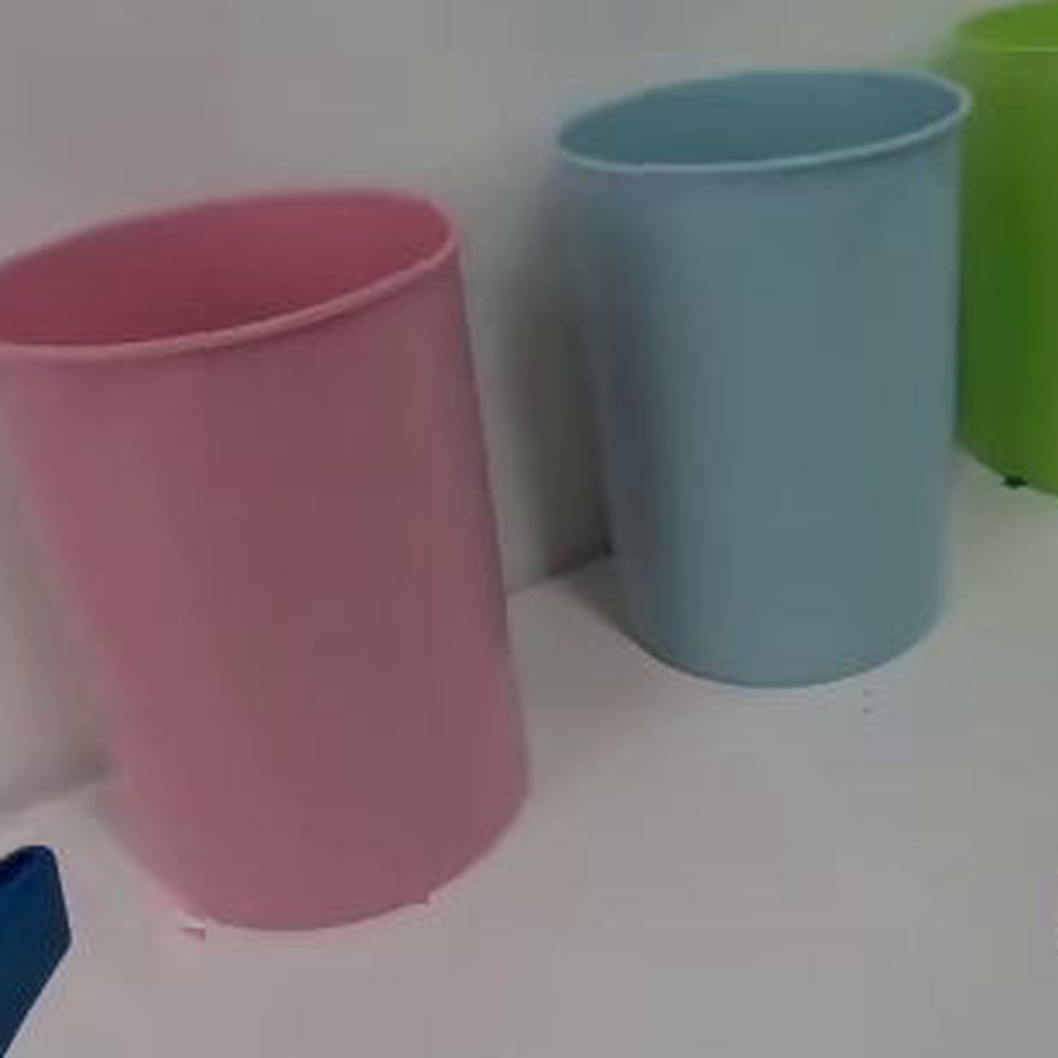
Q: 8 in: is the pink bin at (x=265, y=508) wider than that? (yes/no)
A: No.
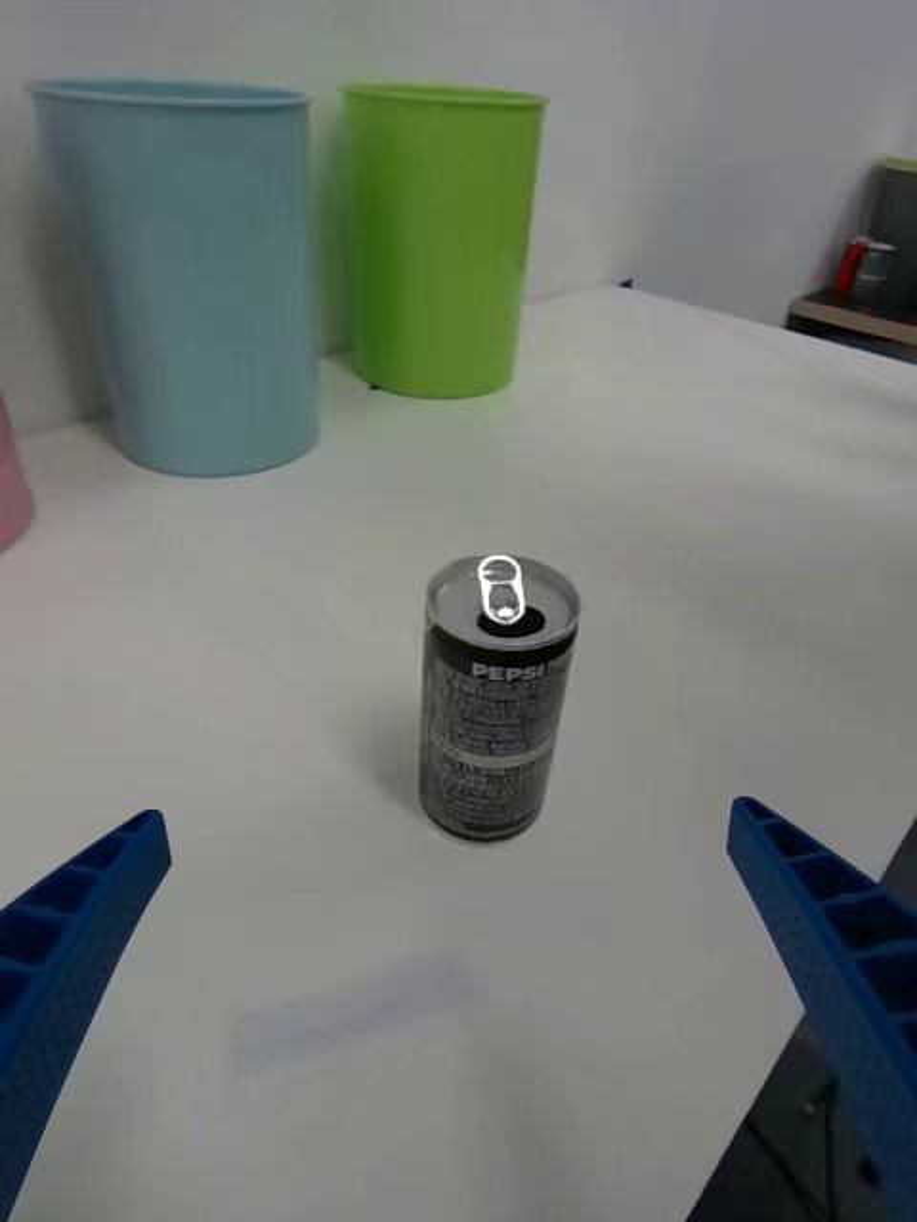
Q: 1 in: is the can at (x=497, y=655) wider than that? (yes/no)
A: Yes.
